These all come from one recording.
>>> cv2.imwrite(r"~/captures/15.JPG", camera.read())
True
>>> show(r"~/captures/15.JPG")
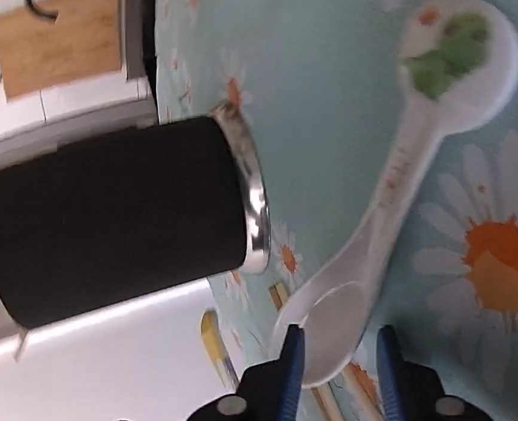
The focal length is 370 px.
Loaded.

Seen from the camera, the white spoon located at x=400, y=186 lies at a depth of 90 mm.
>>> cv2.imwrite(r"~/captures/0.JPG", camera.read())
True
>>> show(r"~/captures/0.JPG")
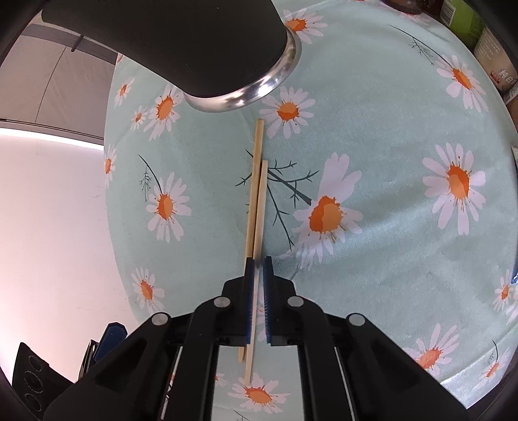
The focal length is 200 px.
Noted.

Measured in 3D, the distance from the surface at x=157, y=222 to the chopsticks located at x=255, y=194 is 104 mm.
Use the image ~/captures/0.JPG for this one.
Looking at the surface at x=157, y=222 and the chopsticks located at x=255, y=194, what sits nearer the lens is the chopsticks located at x=255, y=194.
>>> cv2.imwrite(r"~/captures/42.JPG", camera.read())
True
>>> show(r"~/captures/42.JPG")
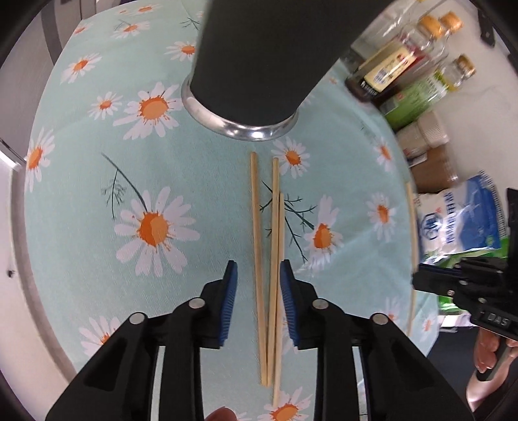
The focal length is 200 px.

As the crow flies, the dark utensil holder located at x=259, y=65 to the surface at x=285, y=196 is 104 mm.
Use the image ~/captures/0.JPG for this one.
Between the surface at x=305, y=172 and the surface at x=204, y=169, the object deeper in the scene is the surface at x=204, y=169.
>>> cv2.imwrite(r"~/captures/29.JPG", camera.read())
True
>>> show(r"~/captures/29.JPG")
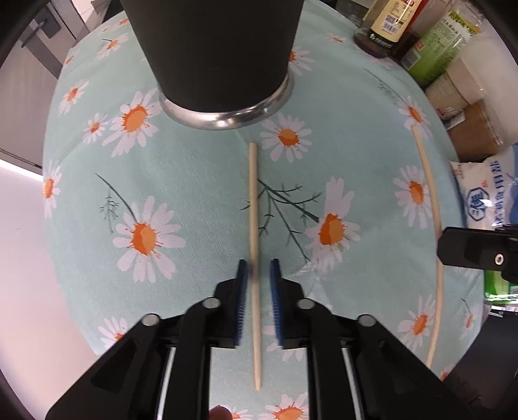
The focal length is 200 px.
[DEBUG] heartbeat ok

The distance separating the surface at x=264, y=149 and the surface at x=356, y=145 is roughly 77 mm.
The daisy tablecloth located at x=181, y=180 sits 134 mm from the camera.
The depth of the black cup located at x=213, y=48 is 72 mm.
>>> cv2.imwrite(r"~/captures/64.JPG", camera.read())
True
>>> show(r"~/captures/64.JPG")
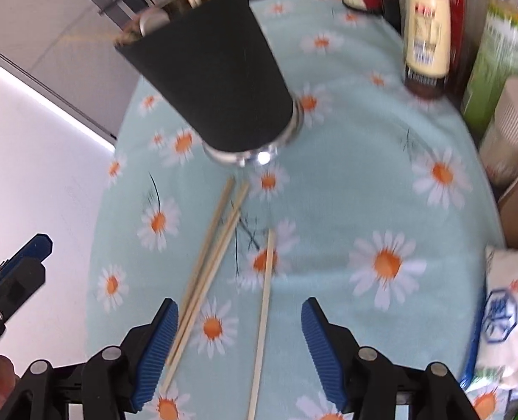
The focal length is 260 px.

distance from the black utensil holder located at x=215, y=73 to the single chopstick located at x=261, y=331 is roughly 203 mm
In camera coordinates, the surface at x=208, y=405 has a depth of 179 mm.
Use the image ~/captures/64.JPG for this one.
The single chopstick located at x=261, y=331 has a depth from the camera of 194 mm.
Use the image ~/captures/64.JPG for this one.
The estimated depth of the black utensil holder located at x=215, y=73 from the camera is 169 mm.
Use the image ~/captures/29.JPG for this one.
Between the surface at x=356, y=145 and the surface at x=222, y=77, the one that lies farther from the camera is the surface at x=356, y=145.
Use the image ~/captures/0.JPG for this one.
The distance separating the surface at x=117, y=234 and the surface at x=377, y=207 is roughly 273 mm.
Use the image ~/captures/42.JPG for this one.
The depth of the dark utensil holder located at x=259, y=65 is 96 mm.
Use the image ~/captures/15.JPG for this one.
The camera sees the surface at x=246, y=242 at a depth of 220 mm.
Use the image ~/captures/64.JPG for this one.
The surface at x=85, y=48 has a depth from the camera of 863 mm.
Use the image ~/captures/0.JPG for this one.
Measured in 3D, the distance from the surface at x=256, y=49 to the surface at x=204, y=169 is 99 mm.
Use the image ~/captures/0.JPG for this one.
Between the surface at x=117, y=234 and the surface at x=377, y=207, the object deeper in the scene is the surface at x=117, y=234.
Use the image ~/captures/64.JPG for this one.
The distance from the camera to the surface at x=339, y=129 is 243 mm.
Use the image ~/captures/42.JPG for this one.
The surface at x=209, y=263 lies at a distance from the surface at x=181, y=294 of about 31 mm.
